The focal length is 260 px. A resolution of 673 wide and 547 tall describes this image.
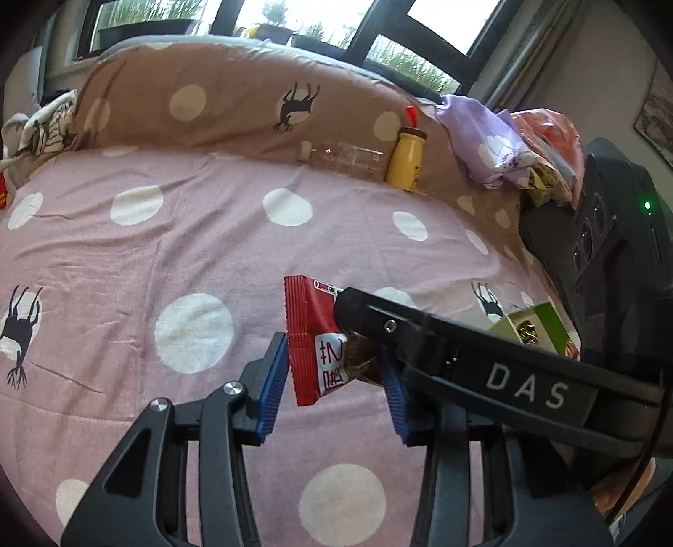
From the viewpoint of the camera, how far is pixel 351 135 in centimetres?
44.7

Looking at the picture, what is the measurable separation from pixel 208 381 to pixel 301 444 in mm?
81

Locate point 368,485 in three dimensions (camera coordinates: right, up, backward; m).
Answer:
(0.023, -0.157, -0.145)

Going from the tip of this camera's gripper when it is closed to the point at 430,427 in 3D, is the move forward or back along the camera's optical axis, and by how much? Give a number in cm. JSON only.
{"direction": "back", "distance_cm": 7.3}

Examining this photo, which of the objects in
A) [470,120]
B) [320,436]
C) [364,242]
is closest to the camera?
[320,436]

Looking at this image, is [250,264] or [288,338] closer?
[288,338]

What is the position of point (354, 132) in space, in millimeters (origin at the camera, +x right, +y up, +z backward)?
(33, 278, -447)

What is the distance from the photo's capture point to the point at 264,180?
0.334 metres

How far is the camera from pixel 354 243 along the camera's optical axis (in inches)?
12.54

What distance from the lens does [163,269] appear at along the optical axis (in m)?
0.194

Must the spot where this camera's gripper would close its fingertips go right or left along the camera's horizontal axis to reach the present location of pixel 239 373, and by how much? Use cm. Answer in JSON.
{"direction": "left", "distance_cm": 7.3}

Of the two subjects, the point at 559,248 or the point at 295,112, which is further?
the point at 559,248

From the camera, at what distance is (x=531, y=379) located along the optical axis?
0.039 meters

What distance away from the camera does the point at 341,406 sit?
7.26 inches

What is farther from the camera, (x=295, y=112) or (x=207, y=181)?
(x=295, y=112)

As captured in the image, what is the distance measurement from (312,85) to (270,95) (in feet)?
0.259

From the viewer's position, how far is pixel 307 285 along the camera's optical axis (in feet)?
0.376

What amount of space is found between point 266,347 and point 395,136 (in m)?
0.481

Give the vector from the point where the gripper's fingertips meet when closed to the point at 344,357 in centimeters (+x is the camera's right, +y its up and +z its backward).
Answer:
(0.3, 0.2, 3.0)

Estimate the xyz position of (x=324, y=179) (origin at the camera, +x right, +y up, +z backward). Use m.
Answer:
(-0.021, 0.155, -0.396)

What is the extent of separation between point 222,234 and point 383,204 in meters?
0.268

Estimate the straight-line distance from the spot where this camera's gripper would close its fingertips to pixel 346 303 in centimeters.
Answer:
3.1

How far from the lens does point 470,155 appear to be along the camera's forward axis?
0.491 meters

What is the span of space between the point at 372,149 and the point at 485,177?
279mm

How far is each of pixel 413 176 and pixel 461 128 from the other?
0.192m

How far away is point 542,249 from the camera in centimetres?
64.5

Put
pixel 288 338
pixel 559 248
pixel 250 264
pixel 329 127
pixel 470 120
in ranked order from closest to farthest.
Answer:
pixel 288 338, pixel 250 264, pixel 329 127, pixel 470 120, pixel 559 248
